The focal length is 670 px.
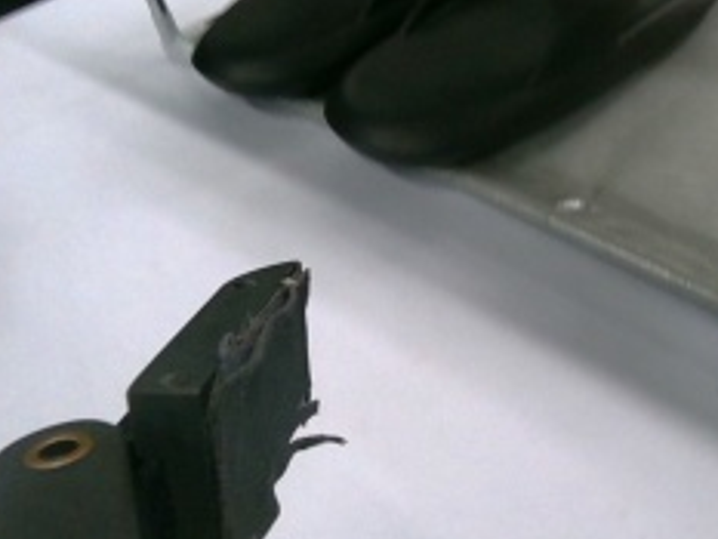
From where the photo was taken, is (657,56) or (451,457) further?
(657,56)

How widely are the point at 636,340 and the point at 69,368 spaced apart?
210mm

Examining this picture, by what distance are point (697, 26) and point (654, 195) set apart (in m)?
0.143

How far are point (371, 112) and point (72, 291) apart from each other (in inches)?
5.71

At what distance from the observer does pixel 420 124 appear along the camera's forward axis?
276 mm

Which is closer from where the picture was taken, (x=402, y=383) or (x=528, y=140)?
(x=402, y=383)

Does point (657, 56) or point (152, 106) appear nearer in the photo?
point (657, 56)

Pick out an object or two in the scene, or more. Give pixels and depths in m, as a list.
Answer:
- slippers (473, 23): 0.326 m

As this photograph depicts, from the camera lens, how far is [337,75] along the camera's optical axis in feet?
1.109

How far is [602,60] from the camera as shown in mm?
294

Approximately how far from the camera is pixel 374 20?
1.118ft

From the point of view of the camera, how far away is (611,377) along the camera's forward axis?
215 millimetres

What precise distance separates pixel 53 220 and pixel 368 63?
16.3cm

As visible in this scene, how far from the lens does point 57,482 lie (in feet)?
0.223

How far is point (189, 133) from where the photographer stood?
36.1 centimetres

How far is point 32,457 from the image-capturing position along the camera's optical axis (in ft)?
0.238

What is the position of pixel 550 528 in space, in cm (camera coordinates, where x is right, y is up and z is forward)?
(5.6, -7.5, 18.9)

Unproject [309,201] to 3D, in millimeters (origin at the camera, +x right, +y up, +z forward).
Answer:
(-21, 30, 307)
